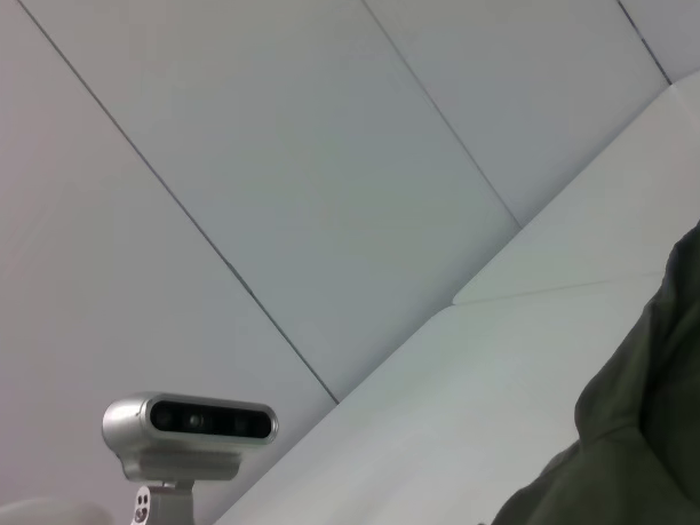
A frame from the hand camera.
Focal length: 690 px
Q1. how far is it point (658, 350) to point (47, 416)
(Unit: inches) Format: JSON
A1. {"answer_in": 25.4}

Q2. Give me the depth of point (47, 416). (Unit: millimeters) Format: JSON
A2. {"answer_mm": 788}

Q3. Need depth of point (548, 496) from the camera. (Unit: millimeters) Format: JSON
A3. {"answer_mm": 380}

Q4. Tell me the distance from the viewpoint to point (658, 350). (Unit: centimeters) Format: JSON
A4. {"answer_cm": 46.4}

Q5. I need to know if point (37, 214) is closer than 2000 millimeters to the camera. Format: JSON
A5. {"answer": true}

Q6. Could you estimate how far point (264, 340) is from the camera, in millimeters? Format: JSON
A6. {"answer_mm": 884}

